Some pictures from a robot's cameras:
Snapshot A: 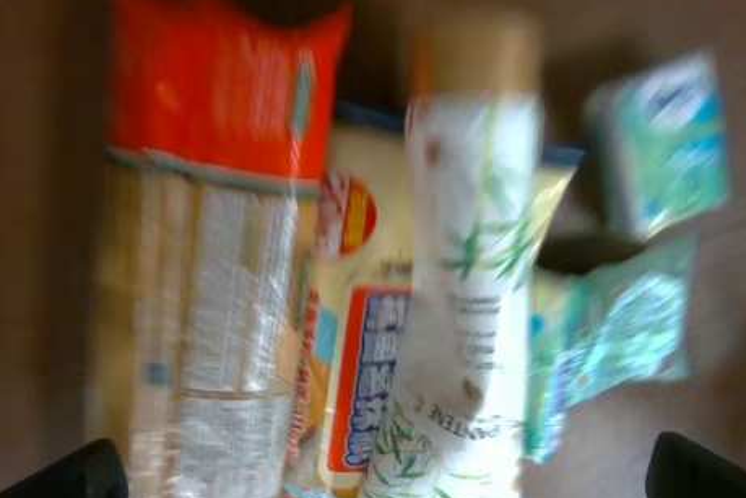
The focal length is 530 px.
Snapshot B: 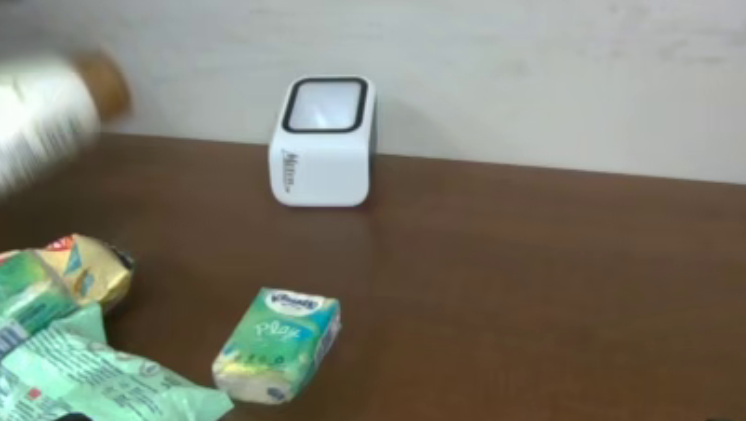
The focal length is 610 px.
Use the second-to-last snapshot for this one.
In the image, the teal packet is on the right.
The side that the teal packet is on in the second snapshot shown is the left.
